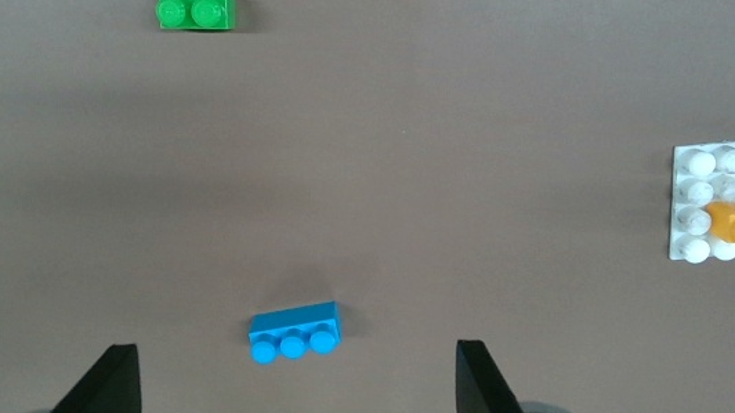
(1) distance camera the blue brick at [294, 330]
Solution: 22.5 inches
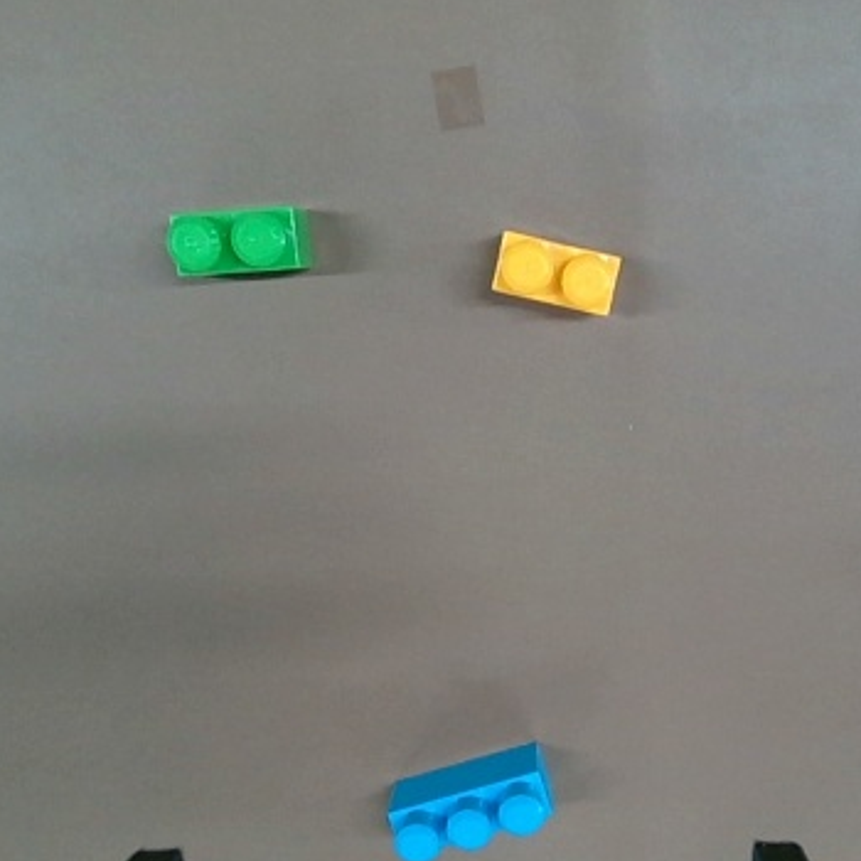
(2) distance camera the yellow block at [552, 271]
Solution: 19.3 inches
